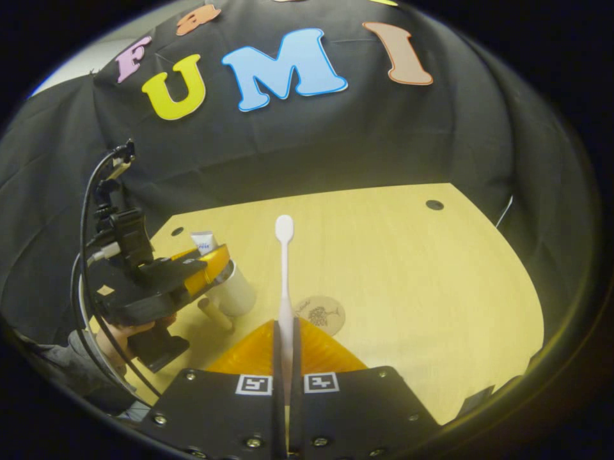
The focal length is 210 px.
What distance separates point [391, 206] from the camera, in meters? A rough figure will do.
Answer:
approximately 0.51 m
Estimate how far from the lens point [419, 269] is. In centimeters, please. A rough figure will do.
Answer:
approximately 31 cm
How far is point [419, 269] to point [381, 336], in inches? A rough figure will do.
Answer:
approximately 6 in
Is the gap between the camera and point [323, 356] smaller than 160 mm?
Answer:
yes
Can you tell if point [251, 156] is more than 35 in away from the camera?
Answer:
no
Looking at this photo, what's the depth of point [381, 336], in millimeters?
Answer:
approximately 227 mm
